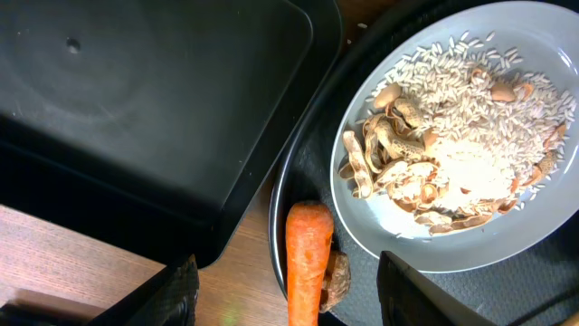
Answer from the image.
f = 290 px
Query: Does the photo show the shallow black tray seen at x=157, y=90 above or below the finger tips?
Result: Above
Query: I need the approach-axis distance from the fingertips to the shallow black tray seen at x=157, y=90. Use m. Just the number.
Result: 0.116
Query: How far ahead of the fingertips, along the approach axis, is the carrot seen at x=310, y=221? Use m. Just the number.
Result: 0.087
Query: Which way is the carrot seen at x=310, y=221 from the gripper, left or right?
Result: right
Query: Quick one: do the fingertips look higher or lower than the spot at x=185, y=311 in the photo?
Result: Higher
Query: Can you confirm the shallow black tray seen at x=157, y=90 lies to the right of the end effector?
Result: No
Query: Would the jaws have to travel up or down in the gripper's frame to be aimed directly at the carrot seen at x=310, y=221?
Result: down
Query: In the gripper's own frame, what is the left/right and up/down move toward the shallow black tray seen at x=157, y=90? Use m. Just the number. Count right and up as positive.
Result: -0.083, 0.032
